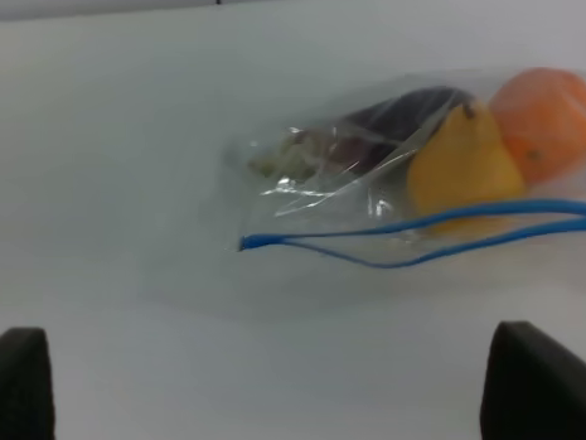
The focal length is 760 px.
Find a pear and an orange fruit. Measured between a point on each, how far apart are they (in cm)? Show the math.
Pear: at (464, 168), depth ≈ 47.7 cm
Orange fruit: at (545, 111), depth ≈ 48.2 cm
Difference across the image ≈ 6.2 cm
Depth difference = 48.2 - 47.7 = 0.5 cm
Straight-line distance = sqrt(difference across the image^2 + depth difference^2) = sqrt(6.2^2 + 0.5^2) = 6.2 cm
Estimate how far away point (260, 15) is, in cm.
66.1
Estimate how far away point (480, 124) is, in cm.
49.0
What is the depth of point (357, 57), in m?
0.62
